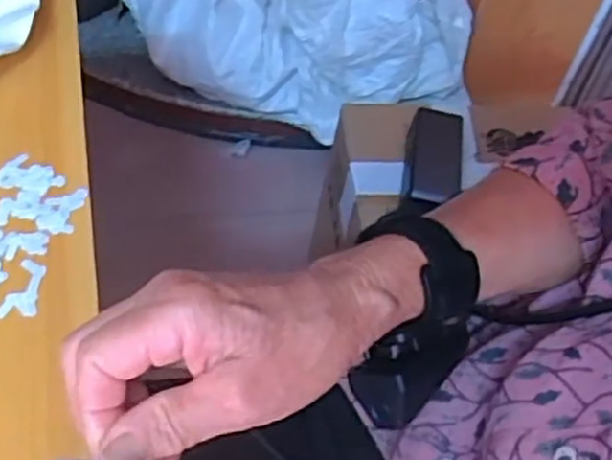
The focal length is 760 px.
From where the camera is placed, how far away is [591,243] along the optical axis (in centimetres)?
40.7

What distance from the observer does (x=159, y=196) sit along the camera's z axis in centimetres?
116.4

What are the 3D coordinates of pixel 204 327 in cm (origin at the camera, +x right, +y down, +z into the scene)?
(-3.9, 3.7, 29.3)

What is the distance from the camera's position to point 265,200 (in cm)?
116.6

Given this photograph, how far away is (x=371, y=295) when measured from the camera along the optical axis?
0.329 meters

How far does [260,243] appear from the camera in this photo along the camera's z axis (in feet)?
3.733

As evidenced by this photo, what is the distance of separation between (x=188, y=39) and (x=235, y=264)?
0.331 meters

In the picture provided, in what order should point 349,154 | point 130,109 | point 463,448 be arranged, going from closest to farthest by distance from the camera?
point 463,448, point 349,154, point 130,109

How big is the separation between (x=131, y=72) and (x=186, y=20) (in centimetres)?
17.7

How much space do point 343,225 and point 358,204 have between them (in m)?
0.075

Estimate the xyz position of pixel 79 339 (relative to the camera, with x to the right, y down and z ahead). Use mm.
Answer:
(-94, 45, 311)

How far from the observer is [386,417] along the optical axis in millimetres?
374

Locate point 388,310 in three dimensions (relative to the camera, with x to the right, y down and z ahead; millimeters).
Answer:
(35, 34, 334)

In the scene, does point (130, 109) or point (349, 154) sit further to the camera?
point (130, 109)

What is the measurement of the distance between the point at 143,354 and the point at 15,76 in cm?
32.9

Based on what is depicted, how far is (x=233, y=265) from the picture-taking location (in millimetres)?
1122

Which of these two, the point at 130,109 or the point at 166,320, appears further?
the point at 130,109

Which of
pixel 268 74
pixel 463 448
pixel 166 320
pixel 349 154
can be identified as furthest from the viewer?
pixel 268 74

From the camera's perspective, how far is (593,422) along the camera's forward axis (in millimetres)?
336

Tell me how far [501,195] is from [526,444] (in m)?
0.118

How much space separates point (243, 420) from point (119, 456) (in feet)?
0.166

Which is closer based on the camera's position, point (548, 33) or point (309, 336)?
point (309, 336)

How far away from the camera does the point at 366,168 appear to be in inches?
32.31
